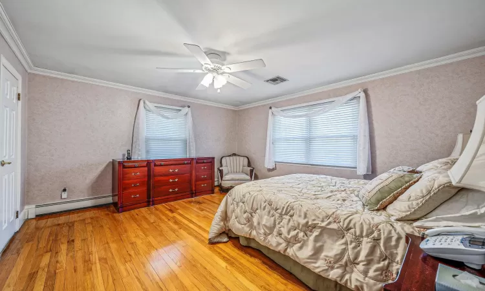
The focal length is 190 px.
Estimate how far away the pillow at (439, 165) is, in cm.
164.2
